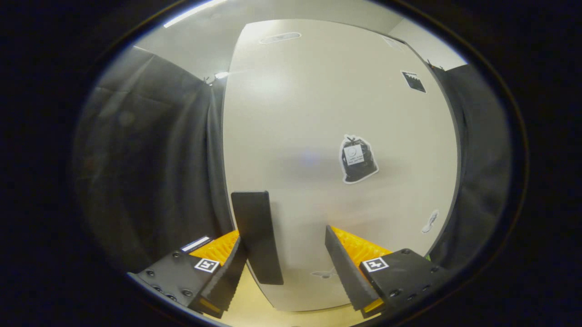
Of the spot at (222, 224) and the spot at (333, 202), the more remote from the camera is the spot at (222, 224).
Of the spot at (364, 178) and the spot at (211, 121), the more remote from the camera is the spot at (211, 121).
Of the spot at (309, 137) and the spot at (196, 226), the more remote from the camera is the spot at (196, 226).
